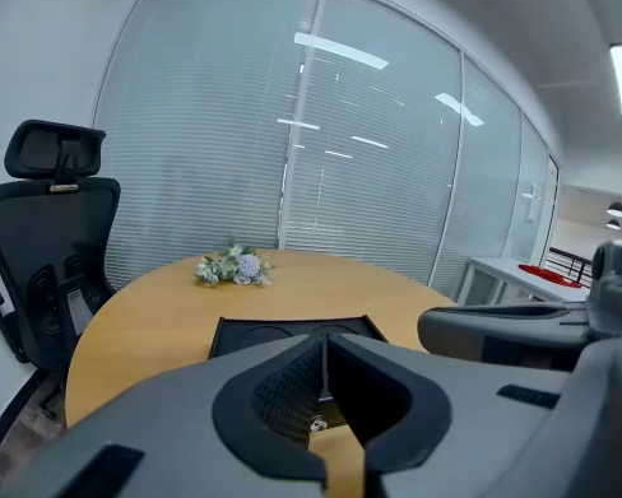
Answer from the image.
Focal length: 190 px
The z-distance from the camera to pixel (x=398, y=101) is 83.3 centimeters.
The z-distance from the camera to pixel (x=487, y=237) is 129.9 centimeters.
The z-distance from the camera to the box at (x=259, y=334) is 24.7 centimeters.
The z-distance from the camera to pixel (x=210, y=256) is 51.2 centimeters.
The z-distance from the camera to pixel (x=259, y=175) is 82.6 centimeters.
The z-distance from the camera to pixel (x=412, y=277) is 118.9 centimeters.
